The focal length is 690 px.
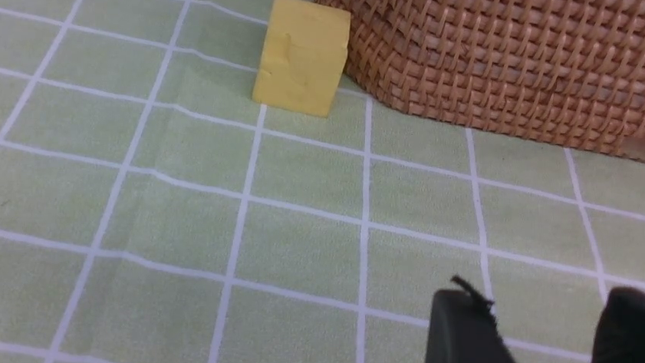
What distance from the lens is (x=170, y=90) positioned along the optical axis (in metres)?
0.288

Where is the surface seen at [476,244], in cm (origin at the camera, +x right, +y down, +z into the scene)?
(5.9, 2.4, 27.5)

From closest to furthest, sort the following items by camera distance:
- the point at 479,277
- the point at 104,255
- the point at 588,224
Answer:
the point at 104,255
the point at 479,277
the point at 588,224

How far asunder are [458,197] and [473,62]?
2.27 inches

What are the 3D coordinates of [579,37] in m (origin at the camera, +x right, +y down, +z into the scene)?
(0.103, -0.058, 0.287)

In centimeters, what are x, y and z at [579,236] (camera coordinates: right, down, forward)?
(10.4, 2.2, 29.3)

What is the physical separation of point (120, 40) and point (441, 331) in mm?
242

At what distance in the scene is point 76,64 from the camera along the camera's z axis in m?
0.284

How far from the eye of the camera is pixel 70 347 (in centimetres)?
20.1

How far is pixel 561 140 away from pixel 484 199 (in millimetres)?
60

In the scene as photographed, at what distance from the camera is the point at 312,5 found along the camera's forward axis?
290 millimetres

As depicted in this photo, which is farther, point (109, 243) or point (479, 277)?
point (479, 277)

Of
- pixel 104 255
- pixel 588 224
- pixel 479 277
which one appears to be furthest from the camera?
pixel 588 224

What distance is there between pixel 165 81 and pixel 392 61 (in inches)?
3.85

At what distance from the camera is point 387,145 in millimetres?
300

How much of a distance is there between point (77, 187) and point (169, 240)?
0.128 ft

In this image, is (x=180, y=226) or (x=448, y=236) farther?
(x=448, y=236)

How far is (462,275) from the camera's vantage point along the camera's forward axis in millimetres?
262

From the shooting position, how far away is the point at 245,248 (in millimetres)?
242

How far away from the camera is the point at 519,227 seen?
28.7cm

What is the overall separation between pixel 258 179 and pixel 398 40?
8.6 centimetres

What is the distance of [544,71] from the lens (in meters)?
0.298

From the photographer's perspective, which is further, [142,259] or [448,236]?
[448,236]
